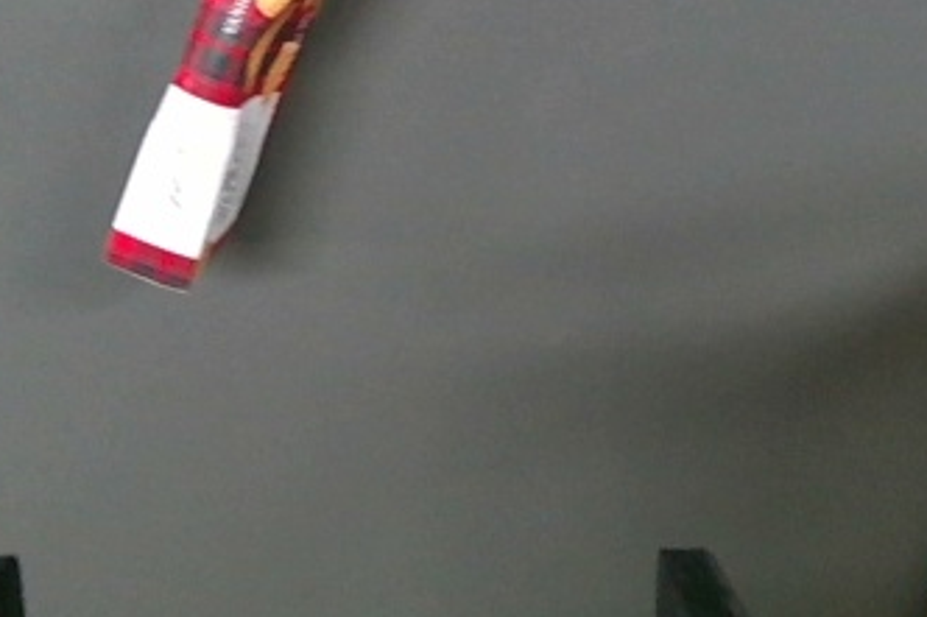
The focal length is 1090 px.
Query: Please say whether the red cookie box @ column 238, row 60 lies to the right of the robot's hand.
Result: no
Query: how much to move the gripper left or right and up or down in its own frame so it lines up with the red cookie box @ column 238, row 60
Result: 6.1 cm left, 6.6 cm up
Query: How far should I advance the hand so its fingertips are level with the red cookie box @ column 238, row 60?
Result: about 32.0 cm
